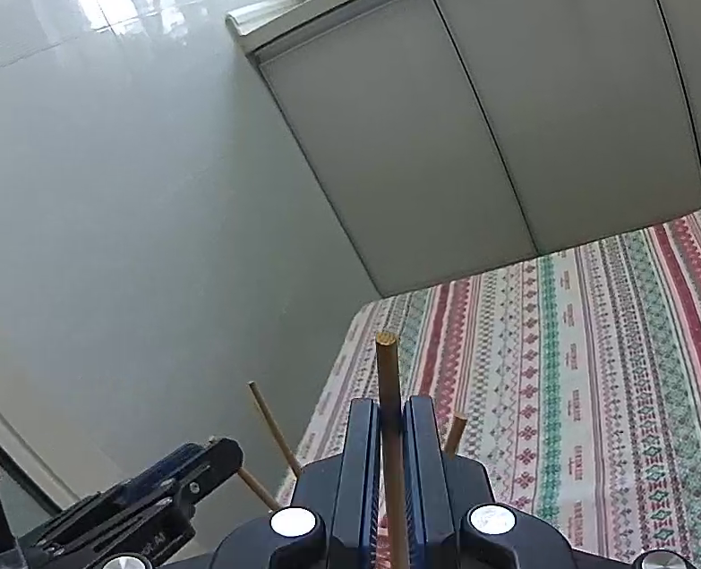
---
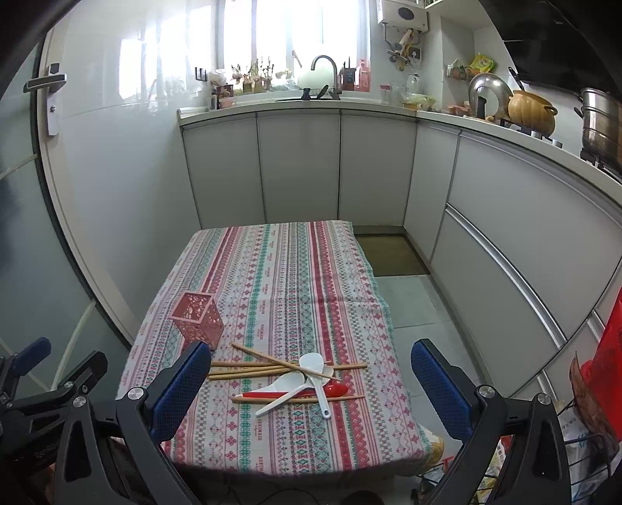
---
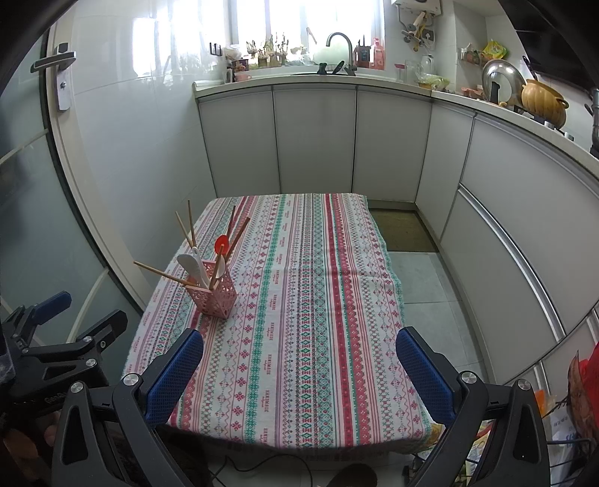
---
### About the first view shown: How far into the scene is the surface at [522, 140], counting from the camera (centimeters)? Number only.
105.2

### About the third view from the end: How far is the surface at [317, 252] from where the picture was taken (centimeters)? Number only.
117.5

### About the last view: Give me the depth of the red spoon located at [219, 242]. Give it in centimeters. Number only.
39.3

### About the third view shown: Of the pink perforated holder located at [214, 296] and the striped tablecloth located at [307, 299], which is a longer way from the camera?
striped tablecloth

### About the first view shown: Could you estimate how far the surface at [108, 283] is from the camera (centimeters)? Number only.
68.9

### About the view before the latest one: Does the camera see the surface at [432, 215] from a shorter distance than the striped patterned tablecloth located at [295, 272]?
no

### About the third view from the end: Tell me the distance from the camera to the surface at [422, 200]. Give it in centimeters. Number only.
120.0

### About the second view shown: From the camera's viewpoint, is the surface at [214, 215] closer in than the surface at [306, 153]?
no

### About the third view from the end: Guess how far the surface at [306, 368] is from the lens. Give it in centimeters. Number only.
104.1

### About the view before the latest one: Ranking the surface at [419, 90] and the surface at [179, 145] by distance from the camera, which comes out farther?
surface at [419, 90]

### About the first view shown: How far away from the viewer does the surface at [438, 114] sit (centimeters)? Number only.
107.4

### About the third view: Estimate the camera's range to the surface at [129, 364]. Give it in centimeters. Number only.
37.0

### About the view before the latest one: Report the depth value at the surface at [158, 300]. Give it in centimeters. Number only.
56.8

